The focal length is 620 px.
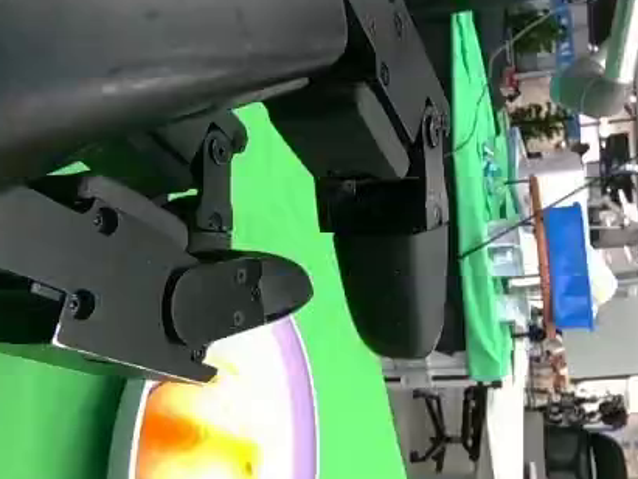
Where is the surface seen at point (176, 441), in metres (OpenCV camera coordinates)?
(-0.061, 0.087, 0.268)

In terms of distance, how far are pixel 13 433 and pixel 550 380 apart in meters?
5.921

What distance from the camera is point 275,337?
0.404 metres

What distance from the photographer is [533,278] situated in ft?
3.809

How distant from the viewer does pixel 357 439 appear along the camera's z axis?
0.585 meters

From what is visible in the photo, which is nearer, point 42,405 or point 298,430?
point 42,405

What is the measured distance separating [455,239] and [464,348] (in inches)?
8.44

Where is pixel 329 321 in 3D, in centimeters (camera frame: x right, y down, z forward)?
(1.0, 7.4, 54.9)

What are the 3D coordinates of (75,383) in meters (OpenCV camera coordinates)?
(-0.099, 0.059, 0.256)

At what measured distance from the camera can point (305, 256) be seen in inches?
20.19

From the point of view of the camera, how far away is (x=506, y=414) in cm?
137.8

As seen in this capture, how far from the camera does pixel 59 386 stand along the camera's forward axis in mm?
248

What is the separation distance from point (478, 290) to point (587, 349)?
526mm

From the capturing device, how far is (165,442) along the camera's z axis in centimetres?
26.6

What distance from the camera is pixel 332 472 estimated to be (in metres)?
0.513

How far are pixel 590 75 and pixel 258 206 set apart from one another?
1391 mm

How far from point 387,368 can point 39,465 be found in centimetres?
98.1

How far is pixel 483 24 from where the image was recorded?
1138 mm

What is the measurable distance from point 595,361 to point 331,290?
1046 mm

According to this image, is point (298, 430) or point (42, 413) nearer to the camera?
point (42, 413)
